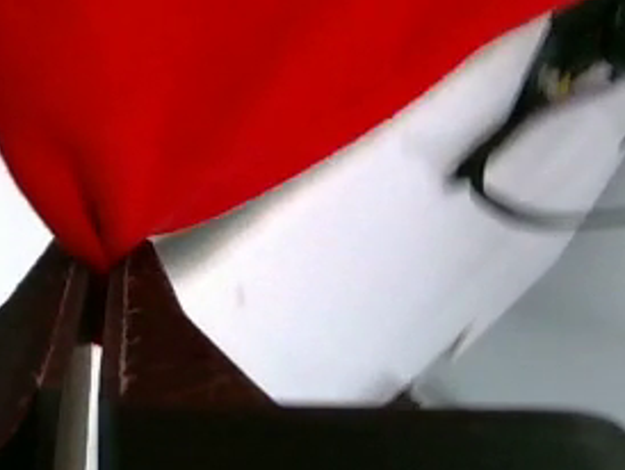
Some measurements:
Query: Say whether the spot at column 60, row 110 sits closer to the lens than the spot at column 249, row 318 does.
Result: Yep.
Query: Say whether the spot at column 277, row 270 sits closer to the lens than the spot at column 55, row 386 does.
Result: Nope.
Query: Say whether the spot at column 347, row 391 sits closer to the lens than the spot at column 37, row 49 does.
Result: Nope.
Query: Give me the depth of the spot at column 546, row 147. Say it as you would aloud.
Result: Seventy-one centimetres.
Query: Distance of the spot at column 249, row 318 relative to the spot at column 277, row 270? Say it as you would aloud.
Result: Three centimetres.
